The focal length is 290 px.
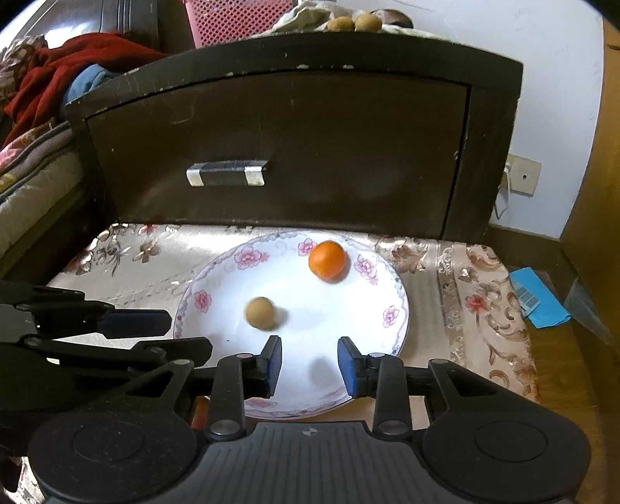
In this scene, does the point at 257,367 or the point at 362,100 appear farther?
the point at 362,100

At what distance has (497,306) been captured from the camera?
0.759 ft

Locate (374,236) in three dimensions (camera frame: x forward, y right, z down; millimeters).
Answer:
(297, 65, -39)

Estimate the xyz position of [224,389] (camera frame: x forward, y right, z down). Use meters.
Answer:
(0.073, -0.025, 0.032)

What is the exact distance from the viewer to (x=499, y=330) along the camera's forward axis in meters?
0.21

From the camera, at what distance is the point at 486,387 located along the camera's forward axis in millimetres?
67

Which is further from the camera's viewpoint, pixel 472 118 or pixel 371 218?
pixel 371 218

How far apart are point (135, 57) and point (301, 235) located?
450 mm

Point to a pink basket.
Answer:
(236, 17)

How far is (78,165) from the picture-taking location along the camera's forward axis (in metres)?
0.33

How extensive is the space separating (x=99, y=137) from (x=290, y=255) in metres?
0.32

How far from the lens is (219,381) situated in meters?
0.08

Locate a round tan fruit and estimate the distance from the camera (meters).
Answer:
[260, 313], 0.230 meters

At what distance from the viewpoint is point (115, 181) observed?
0.32 meters

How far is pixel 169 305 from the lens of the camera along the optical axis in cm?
27.0

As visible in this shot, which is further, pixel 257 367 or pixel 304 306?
pixel 304 306

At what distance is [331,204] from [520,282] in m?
0.65

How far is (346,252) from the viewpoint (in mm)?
265

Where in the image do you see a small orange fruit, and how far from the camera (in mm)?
(328,258), 248 mm

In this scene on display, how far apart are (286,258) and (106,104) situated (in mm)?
305
